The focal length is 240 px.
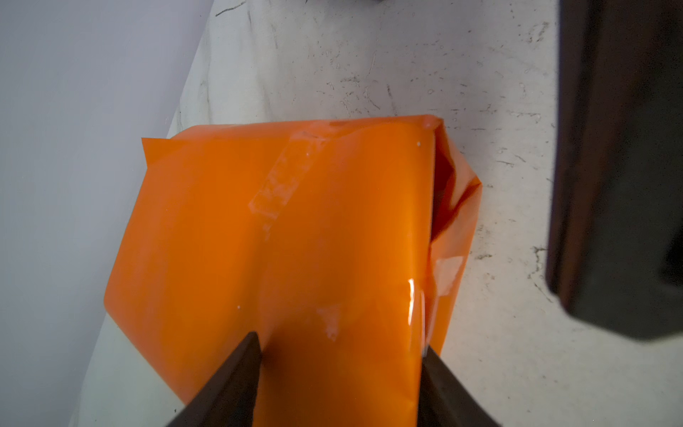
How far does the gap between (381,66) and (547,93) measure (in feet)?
0.380

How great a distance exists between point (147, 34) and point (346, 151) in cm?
41.9

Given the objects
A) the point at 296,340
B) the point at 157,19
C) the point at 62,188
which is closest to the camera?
the point at 296,340

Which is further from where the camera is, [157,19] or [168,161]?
[157,19]

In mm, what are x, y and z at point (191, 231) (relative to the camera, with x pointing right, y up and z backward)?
(-79, -11, -131)

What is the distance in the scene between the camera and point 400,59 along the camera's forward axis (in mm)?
193

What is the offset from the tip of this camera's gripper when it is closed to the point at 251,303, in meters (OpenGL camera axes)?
(-0.035, 0.014, -0.009)

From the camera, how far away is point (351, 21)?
0.231 meters

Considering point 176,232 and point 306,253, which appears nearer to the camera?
point 306,253

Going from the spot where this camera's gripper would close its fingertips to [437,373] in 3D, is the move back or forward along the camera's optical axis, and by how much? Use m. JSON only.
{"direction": "back", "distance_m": 0.023}

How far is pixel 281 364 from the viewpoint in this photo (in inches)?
3.45

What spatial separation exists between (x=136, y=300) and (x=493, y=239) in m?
0.211

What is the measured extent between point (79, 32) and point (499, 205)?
0.467 meters

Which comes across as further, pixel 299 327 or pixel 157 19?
pixel 157 19

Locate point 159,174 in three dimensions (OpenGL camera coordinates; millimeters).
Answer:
(-117, 23, -160)

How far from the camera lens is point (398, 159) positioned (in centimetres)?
7.8

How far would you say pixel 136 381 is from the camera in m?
0.253

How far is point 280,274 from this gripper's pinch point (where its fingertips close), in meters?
0.034

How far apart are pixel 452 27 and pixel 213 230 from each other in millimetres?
210

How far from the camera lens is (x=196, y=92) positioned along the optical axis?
343mm

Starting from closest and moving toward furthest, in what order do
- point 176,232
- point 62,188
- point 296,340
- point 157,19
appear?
point 296,340 < point 176,232 < point 62,188 < point 157,19

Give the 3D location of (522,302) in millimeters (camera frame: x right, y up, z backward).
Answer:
(95, -44, -122)

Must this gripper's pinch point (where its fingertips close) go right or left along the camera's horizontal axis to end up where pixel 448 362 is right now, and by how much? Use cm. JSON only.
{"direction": "right", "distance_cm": 6.2}

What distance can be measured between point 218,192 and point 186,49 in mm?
380

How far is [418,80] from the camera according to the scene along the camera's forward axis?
0.181 meters

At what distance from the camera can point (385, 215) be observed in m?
0.077

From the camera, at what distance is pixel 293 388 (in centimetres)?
8.3
